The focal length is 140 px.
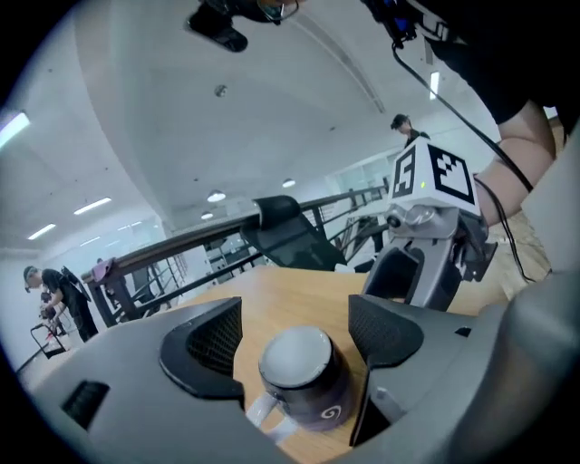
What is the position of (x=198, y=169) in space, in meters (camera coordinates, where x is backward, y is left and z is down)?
(-3.112, 2.588, -1.651)

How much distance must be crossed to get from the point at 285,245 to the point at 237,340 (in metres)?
0.612

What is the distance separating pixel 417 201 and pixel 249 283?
521 millimetres

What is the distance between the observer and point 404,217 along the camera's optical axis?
0.412 feet

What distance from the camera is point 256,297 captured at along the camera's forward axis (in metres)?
0.365

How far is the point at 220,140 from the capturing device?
2658mm

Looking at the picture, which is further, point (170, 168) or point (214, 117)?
point (170, 168)

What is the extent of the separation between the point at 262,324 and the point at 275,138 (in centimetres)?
414.9

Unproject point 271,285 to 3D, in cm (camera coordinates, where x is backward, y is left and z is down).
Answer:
(-41.5, 7.0, 17.6)

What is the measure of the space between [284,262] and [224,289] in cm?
27.3

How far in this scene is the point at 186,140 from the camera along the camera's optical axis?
7.031 ft

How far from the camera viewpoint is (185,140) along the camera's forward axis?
7.045 ft

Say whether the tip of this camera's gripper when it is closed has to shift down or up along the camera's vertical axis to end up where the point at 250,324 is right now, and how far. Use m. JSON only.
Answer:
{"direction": "down", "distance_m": 0.148}

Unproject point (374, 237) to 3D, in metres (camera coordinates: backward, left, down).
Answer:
(-0.761, -0.493, 0.044)

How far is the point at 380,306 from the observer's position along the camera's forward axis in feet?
0.188

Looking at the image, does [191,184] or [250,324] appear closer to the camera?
[250,324]

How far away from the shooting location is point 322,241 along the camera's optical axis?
873mm

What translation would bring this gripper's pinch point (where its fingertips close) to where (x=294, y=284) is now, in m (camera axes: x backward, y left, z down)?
(-0.275, 0.003, 0.103)

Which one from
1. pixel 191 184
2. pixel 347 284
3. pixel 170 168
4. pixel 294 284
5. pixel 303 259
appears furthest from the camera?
pixel 191 184

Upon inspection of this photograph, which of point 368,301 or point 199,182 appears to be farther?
point 199,182

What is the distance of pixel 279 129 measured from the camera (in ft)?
10.027

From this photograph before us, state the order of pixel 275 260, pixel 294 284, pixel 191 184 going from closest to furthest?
pixel 294 284 < pixel 275 260 < pixel 191 184

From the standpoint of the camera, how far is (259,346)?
18.9cm

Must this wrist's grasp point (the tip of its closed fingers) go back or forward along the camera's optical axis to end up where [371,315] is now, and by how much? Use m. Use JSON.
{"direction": "back", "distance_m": 0.051}

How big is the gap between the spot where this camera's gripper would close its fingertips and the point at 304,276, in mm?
317

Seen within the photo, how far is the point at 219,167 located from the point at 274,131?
1.814 m

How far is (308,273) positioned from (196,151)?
147.30 inches
